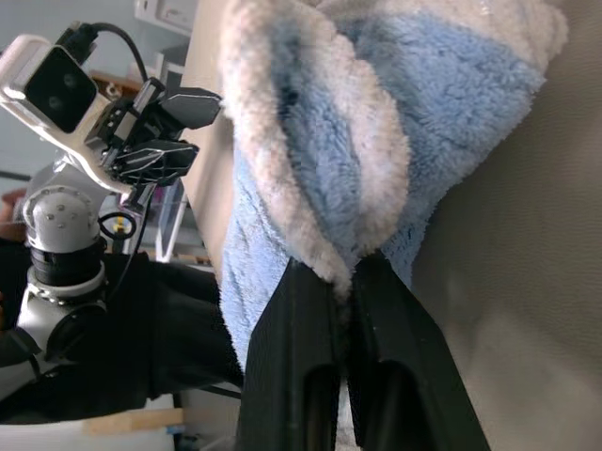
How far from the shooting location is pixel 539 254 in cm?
8.0

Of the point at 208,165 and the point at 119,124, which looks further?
the point at 208,165

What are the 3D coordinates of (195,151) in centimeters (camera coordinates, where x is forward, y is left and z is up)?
(22.3, 6.1, 4.4)

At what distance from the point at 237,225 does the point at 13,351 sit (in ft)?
1.18

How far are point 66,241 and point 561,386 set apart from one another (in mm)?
349

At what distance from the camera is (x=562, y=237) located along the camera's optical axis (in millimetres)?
77

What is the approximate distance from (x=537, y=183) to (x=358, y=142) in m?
0.04

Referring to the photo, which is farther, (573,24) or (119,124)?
(119,124)

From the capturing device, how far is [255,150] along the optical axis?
6.4 centimetres

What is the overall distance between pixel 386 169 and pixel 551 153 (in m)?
0.04

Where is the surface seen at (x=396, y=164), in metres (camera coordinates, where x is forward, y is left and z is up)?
(0.065, -0.018, 0.011)

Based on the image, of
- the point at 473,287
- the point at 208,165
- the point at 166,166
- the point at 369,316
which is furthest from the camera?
the point at 208,165

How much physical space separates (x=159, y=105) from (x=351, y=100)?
0.759ft

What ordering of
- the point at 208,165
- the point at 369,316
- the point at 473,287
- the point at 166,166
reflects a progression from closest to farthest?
the point at 369,316 < the point at 473,287 < the point at 166,166 < the point at 208,165

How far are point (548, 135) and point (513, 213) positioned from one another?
1.8 cm

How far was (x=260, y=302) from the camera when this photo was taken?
0.345 feet

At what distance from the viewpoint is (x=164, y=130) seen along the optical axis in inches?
10.55

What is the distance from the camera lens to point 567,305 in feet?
0.25

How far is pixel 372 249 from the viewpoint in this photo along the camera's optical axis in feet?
0.23

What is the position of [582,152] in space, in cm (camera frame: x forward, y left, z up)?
(7.2, -5.6, 1.4)

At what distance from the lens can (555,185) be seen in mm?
77

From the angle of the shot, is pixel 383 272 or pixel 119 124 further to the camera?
pixel 119 124

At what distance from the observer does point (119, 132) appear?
247 millimetres
